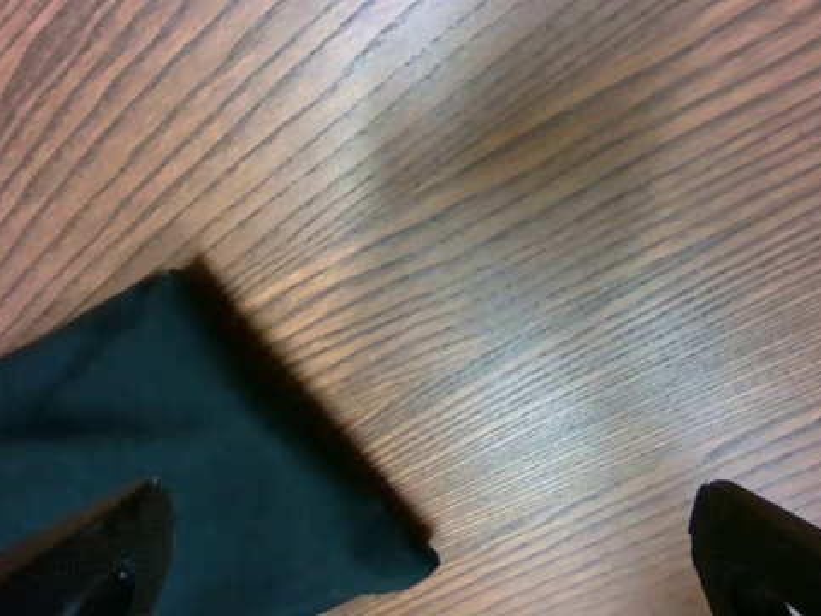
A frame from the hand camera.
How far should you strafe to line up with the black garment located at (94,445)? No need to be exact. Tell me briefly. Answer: Roughly 17 centimetres to the left.
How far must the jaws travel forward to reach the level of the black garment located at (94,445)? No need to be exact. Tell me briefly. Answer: Approximately 15 centimetres.
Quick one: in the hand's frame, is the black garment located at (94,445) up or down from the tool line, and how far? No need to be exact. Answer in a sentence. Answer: It's 10 centimetres down.
